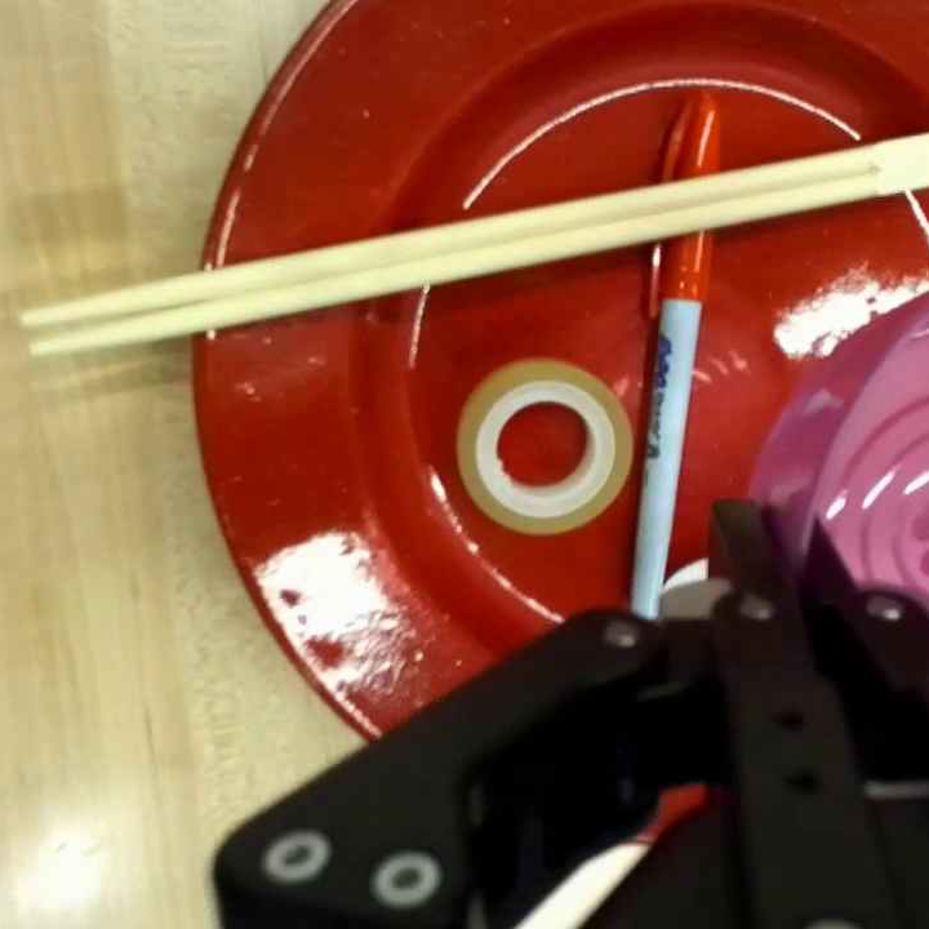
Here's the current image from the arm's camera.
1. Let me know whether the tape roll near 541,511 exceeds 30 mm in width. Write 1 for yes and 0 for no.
1
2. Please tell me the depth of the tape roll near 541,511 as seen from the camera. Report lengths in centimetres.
25.2 cm.
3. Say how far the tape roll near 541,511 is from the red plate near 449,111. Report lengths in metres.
0.103 m.
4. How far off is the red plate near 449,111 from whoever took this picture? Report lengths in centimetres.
22.9 cm.
